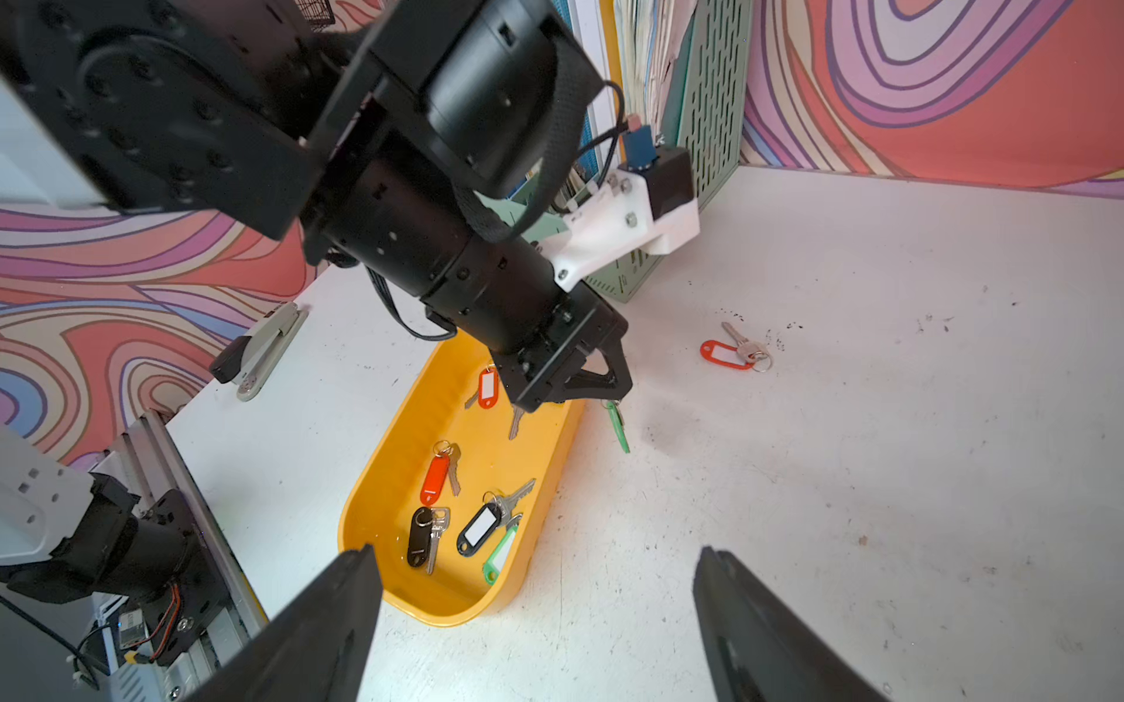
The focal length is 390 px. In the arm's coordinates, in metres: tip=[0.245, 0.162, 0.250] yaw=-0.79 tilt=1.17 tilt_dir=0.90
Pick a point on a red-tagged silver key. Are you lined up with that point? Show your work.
Red-tagged silver key: at (733, 353)
Where the gripper would land if lowered straight down: (633, 655)
Gap right in the image: about 0.126 m
Gap up in the image: about 0.221 m
Image right, in the arm's axes = (cos(yaw), sin(yaw)) = (cos(-0.79), sin(-0.79)) = (0.704, -0.710)
Image up, in the arm's axes = (-sin(yaw), cos(yaw)) = (0.710, 0.704)
Move = gap right * image right + gap up * image up = 0.126 * (0.704, -0.710) + 0.221 * (0.710, 0.704) = (0.246, 0.066) m
New position = tip + move = (0.245, 0.162) + (0.246, 0.066) = (0.491, 0.228) m
Distance to move = sqrt(0.246^2 + 0.066^2) = 0.255 m
Lined up (within 0.02 m)? 0.255 >= 0.02, so no
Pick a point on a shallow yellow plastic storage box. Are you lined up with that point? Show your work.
Shallow yellow plastic storage box: at (450, 611)
Where the gripper would land if lowered straight down: (633, 655)
Gap right in the image: about -0.127 m
Gap up in the image: about 0.024 m
Image right, in the arm's axes = (cos(yaw), sin(yaw)) = (cos(-0.79), sin(-0.79)) = (0.704, -0.710)
Image up, in the arm's axes = (-sin(yaw), cos(yaw)) = (0.710, 0.704)
Move = gap right * image right + gap up * image up = -0.127 * (0.704, -0.710) + 0.024 * (0.710, 0.704) = (-0.072, 0.107) m
New position = tip + move = (0.245, 0.162) + (-0.072, 0.107) = (0.173, 0.269) m
Distance to move = sqrt((-0.072)^2 + 0.107^2) = 0.129 m
Lined up (within 0.02 m)? 0.129 >= 0.02, so no
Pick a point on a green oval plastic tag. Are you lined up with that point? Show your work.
Green oval plastic tag: at (618, 424)
Where the gripper would land if lowered straight down: (633, 655)
Gap right in the image: about 0.009 m (measured in the arm's xy plane; from this camera angle, the point appears left of the landing spot)
Gap up in the image: about 0.156 m
Image right, in the arm's axes = (cos(yaw), sin(yaw)) = (cos(-0.79), sin(-0.79)) = (0.704, -0.710)
Image up, in the arm's axes = (-sin(yaw), cos(yaw)) = (0.710, 0.704)
Move = gap right * image right + gap up * image up = 0.009 * (0.704, -0.710) + 0.156 * (0.710, 0.704) = (0.117, 0.103) m
New position = tip + move = (0.245, 0.162) + (0.117, 0.103) = (0.362, 0.265) m
Distance to move = sqrt(0.117^2 + 0.103^2) = 0.156 m
Lined up (within 0.02 m)? 0.156 >= 0.02, so no
